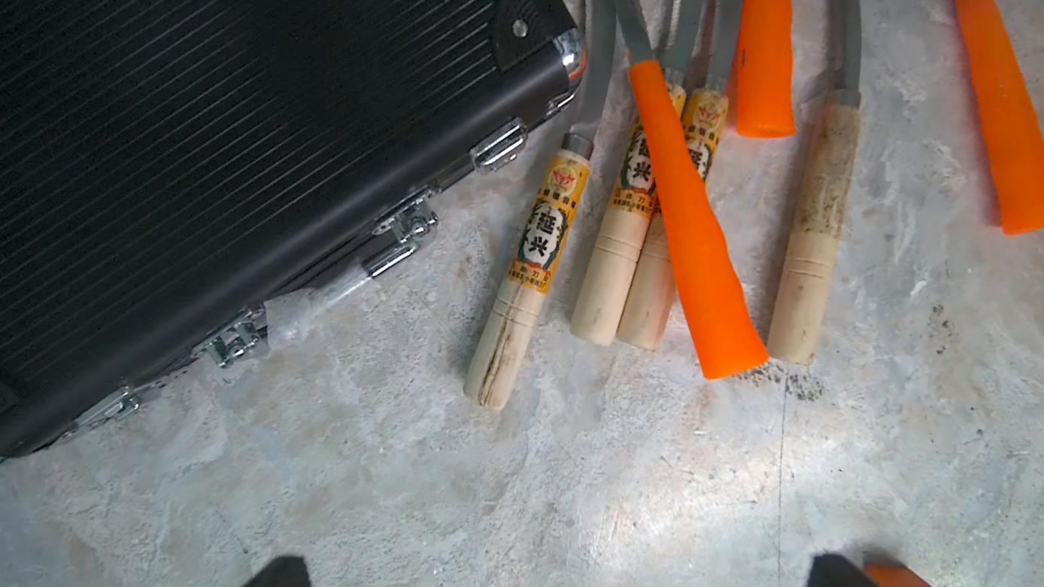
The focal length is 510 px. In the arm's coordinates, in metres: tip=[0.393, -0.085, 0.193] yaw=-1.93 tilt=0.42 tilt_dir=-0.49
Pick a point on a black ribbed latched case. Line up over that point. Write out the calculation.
Black ribbed latched case: pixel (182, 38)
Spot straight below the gripper: (538, 367)
Offset right in the picture: about -0.137 m
Offset up in the picture: about 0.135 m
Picture right, in the arm's axes = (cos(yaw), sin(yaw)) = (cos(-1.93), sin(-1.93)) = (-0.352, -0.936)
Picture up, in the arm's axes = (-sin(yaw), cos(yaw)) = (0.936, -0.352)
Move = offset right * picture right + offset up * picture up = -0.137 * (-0.352, -0.936) + 0.135 * (0.936, -0.352) = (0.175, 0.081) m
Target = tip + move = (0.393, -0.085) + (0.175, 0.081) = (0.568, -0.004) m
Length of the move = sqrt(0.175^2 + 0.081^2) = 0.193 m
Already lined up (within 0.02 m)? 0.193 >= 0.02, so no
